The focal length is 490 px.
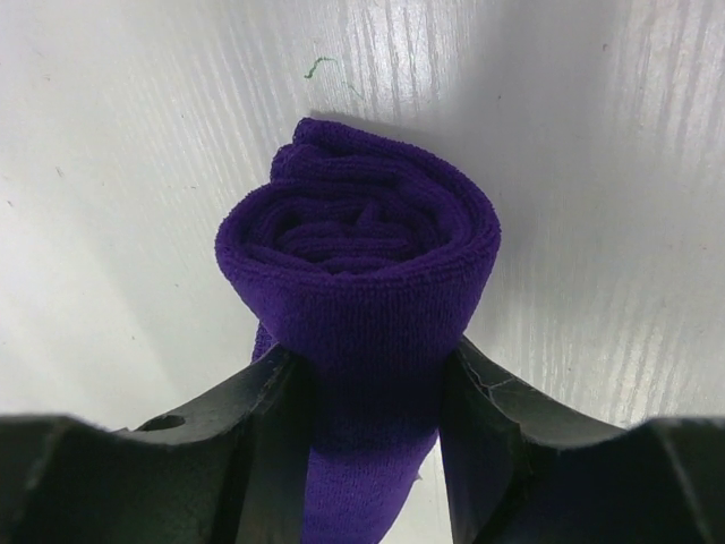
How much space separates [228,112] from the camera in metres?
0.155

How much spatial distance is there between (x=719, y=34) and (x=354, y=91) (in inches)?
3.41

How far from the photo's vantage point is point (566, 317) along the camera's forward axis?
156 mm

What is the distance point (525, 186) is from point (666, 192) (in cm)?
3.6

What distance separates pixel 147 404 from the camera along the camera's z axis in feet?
0.935

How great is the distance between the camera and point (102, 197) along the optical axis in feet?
0.646

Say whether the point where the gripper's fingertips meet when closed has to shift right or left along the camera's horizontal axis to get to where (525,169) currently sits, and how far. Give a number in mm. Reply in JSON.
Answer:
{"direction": "right", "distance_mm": 41}

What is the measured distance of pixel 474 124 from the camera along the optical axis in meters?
0.131

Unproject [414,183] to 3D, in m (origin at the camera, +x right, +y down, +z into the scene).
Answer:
(0.014, -0.024, 0.135)

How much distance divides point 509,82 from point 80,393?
12.02 inches

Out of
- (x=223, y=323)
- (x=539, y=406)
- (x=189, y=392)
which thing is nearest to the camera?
(x=539, y=406)

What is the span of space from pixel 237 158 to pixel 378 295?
8.6cm

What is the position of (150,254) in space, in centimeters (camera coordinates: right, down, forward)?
(-8.8, -0.7, 20.7)

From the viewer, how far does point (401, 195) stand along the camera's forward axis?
13.8 cm

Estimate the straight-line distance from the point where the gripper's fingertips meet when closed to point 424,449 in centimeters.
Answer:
3.9

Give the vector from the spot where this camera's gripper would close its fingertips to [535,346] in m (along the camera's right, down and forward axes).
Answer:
(0.056, 0.008, 0.017)

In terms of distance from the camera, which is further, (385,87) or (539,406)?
(385,87)

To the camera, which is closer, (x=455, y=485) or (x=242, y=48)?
(x=455, y=485)

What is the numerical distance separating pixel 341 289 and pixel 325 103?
65 millimetres

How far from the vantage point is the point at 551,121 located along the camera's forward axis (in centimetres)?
12.4

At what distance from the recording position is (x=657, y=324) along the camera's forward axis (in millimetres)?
146

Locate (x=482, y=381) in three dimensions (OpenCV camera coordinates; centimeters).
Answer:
(2.3, 2.1, 9.4)

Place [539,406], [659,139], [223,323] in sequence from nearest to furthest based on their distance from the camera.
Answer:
[539,406] → [659,139] → [223,323]

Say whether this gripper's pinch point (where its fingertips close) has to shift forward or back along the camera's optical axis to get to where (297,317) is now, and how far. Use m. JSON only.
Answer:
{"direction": "back", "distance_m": 0.038}

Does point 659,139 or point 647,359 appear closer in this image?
point 659,139

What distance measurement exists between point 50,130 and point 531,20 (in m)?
0.172

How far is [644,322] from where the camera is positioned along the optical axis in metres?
0.147
